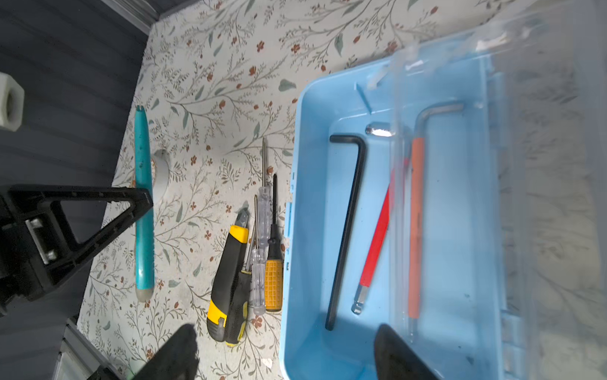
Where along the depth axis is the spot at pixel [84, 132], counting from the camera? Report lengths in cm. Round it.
56 cm
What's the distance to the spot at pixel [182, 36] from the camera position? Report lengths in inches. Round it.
21 in
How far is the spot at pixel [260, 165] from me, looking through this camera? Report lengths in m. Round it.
0.36 m
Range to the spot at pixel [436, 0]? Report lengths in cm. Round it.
29 cm
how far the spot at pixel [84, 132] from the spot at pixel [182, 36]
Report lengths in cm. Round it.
31 cm
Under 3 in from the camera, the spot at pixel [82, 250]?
nope
